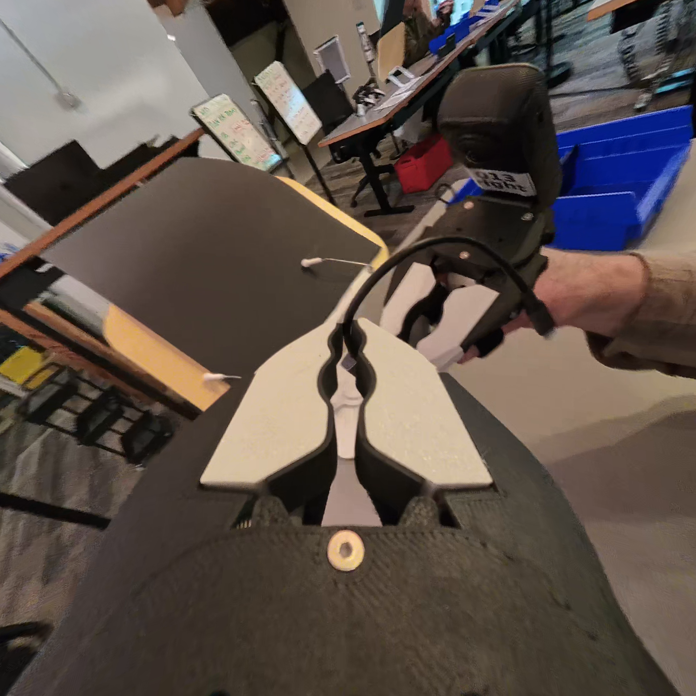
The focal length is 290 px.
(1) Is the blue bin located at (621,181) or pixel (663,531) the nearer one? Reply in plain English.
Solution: Of the blue bin located at (621,181) and pixel (663,531), the camera is closer to pixel (663,531).
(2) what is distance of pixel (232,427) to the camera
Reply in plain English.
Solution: The distance between the lens and pixel (232,427) is 3.0 inches.
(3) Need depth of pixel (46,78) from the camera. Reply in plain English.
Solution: Measured from the camera, pixel (46,78) is 112.6 inches away.
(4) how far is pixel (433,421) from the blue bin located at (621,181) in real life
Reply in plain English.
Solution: The estimated distance from pixel (433,421) to the blue bin located at (621,181) is 28.6 inches.
